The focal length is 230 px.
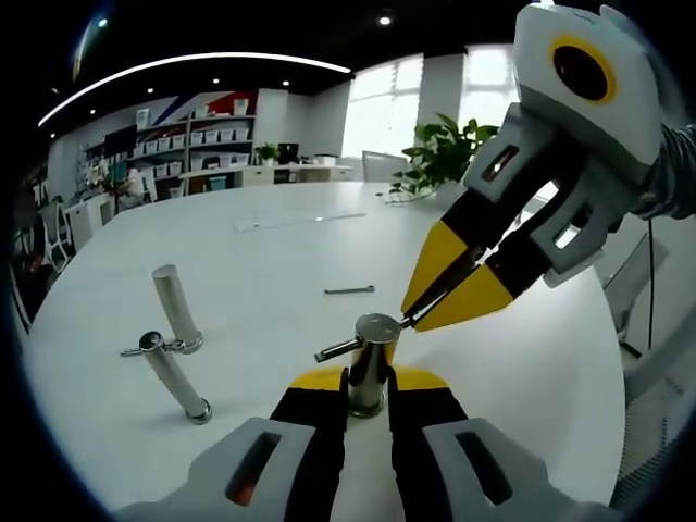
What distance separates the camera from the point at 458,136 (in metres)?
0.685

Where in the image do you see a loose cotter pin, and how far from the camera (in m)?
[348,289], 0.235 m

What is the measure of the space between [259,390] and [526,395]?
0.192m

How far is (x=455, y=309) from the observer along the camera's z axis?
92 millimetres

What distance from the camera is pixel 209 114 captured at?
10.410ft

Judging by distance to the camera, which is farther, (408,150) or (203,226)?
(408,150)

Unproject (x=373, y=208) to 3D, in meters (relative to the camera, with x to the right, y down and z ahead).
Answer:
(0.030, -0.160, 0.616)

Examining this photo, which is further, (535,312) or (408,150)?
(408,150)

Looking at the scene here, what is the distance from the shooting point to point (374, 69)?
3.010m

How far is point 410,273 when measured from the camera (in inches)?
11.38

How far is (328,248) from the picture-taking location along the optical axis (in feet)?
1.089

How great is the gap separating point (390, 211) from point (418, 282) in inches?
20.73

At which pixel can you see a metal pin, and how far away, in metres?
[371,359], 0.099 metres

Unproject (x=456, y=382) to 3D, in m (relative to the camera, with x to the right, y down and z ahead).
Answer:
(0.067, 0.083, 0.141)

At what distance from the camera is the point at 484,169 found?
0.093 metres

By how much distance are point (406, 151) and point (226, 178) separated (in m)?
4.269

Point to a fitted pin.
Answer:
[174,375]

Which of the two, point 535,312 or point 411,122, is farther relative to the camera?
point 411,122

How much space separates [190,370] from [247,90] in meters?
5.804

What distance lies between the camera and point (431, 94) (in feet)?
7.430
